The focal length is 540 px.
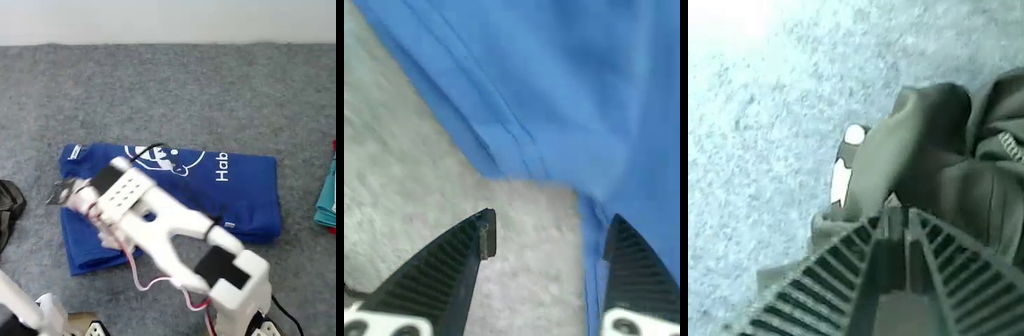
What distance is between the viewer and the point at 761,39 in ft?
1.250

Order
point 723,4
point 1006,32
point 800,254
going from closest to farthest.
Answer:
point 1006,32 < point 800,254 < point 723,4

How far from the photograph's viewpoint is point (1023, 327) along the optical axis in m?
0.090

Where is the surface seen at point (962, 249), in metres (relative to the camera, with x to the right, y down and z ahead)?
(0.023, 0.018, 0.117)

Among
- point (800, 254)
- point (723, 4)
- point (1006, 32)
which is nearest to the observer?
point (1006, 32)

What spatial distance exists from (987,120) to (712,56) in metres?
0.207

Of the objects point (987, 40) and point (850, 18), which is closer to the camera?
point (987, 40)

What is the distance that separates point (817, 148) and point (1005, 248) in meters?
0.143

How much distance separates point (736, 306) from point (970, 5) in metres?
0.242

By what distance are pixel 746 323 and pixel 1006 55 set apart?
0.260 m

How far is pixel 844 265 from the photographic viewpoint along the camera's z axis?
4.48 inches

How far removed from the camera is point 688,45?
404 mm

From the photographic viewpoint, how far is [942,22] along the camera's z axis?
0.331 meters

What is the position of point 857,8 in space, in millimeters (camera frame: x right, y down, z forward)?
(1, -106, 355)

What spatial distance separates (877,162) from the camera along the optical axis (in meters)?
0.241

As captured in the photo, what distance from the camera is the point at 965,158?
267 millimetres

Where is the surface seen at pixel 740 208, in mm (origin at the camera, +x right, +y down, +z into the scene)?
(-75, 27, 373)

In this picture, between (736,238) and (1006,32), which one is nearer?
(1006,32)

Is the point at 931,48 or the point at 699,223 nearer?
the point at 931,48

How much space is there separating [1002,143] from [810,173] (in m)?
0.129

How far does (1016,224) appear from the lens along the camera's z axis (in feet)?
0.881

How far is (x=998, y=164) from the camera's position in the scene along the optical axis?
271 millimetres

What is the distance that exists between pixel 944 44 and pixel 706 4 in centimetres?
18.2
